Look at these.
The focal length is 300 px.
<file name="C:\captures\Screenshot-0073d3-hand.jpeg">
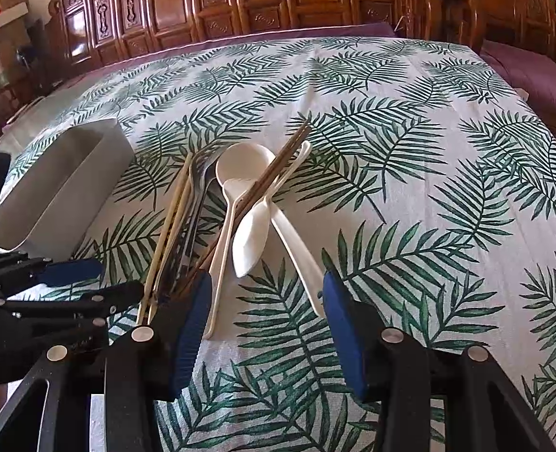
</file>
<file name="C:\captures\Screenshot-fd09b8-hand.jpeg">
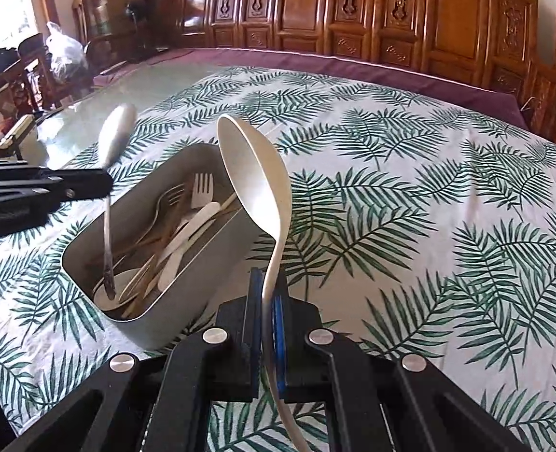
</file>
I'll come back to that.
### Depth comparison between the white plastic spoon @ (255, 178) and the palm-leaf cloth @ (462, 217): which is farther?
The palm-leaf cloth.

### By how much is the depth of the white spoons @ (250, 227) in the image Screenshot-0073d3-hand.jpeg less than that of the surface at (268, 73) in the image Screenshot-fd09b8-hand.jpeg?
44.5 cm.

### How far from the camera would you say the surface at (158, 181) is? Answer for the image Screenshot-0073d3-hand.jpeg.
29.4 cm.

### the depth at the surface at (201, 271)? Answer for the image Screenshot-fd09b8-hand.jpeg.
22.2 cm.

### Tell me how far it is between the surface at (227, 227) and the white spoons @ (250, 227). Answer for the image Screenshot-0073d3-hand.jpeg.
2.3 cm.

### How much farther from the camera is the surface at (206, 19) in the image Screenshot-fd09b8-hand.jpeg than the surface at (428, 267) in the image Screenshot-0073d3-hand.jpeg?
118.1 cm.

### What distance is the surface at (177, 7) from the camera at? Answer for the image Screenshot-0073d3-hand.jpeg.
106.9 cm.

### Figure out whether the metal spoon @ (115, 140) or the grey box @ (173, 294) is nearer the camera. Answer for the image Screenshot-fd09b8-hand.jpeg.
The metal spoon.

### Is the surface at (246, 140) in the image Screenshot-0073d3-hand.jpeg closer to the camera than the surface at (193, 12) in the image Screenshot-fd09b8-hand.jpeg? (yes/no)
Yes.

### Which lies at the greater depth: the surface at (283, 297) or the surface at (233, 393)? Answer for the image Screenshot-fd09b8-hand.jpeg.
The surface at (283, 297).

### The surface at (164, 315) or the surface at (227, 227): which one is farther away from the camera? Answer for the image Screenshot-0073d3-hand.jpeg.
The surface at (227, 227).

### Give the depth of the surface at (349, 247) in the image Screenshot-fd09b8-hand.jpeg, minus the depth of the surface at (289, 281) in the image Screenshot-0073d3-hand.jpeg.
7.8 cm.

